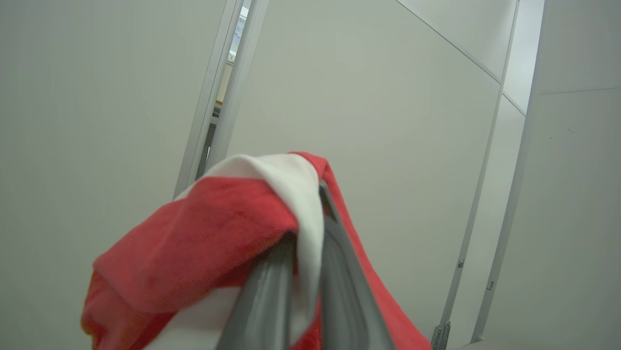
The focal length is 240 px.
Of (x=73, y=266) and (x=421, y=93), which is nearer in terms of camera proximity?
(x=73, y=266)

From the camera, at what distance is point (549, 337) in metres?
0.628

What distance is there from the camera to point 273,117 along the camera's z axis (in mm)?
534

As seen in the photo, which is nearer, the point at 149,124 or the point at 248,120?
the point at 149,124

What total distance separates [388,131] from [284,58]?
34.3 centimetres

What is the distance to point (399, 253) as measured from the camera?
755mm

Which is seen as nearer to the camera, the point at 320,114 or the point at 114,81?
the point at 114,81

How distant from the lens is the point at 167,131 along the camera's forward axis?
0.449 metres

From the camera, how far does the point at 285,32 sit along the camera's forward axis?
0.512 metres

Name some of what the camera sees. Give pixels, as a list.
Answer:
- red garment (208,228)

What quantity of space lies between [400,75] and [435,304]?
2.713ft

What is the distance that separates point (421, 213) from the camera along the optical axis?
0.774 metres

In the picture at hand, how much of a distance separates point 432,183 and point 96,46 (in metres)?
0.894

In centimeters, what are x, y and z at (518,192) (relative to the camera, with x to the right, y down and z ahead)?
(68.6, 6.1, 74.9)

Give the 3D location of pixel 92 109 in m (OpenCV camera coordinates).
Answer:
(-0.364, -0.109, 0.390)

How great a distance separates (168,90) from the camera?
0.440 m

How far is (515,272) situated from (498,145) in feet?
1.393

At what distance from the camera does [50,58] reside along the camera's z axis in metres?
0.353
